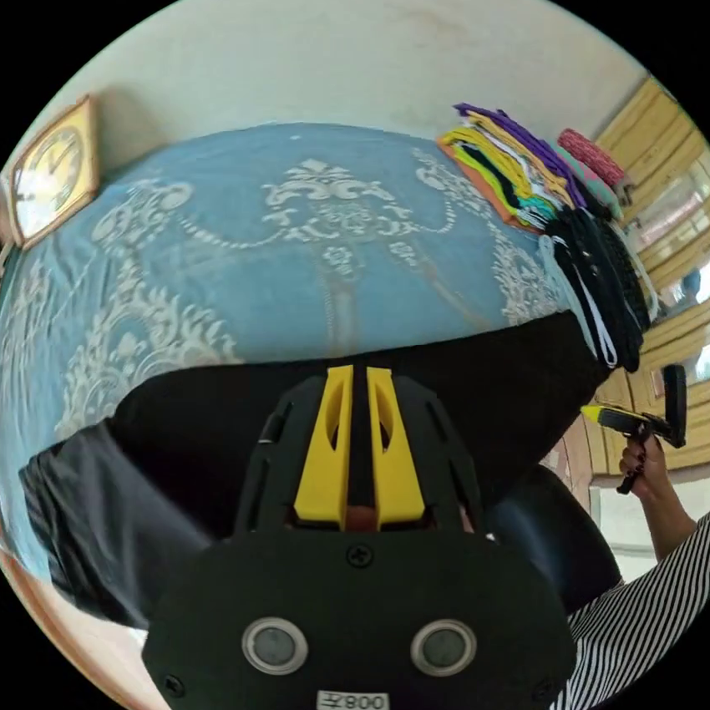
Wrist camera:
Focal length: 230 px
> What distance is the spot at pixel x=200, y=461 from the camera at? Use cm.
Approx. 27.9 cm.
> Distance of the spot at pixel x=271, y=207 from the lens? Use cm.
Approx. 52.1 cm.
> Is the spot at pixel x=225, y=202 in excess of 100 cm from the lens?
No.
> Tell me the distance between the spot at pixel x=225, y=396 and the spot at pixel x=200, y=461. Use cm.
Approx. 10.6 cm.
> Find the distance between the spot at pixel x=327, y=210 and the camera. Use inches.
Approx. 21.8 in.
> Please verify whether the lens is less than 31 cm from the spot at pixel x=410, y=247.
No.
